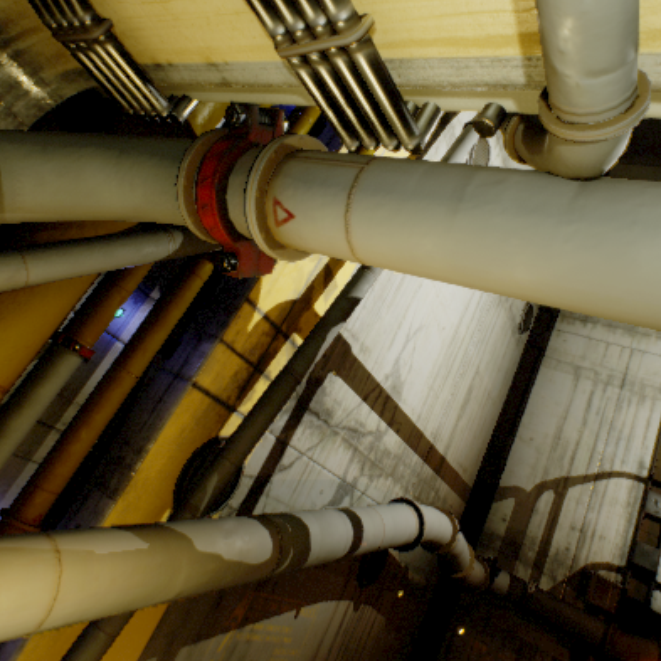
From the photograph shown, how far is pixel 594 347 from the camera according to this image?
13219mm

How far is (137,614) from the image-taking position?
5436mm

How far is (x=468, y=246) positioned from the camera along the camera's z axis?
76.3 inches

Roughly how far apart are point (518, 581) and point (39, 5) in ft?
39.1

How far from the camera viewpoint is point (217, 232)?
109 inches

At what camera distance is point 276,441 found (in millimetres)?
6415

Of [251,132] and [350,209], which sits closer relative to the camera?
[350,209]

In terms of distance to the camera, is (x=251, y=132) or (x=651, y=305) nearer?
(x=651, y=305)

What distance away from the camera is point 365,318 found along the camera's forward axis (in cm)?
727

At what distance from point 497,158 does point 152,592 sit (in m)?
8.64

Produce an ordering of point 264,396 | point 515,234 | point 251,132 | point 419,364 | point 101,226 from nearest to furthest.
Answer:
point 515,234, point 251,132, point 101,226, point 264,396, point 419,364

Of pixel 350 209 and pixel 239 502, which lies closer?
pixel 350 209

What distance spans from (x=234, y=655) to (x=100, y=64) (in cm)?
649

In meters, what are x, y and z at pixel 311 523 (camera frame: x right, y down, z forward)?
(-0.14, 1.76, 5.31)

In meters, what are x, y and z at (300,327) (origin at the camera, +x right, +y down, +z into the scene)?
(-0.32, -0.08, 6.20)

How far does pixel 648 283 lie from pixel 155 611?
5.52m

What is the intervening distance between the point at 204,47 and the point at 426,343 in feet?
23.1

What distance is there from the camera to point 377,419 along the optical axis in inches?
325

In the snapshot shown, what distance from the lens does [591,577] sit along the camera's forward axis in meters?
11.1

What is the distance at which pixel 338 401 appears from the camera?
7.26 m

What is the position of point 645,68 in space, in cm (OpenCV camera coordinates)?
(97, -81, 150)

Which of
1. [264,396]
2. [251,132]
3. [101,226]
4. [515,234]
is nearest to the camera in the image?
[515,234]

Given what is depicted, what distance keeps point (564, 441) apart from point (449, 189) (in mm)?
12137
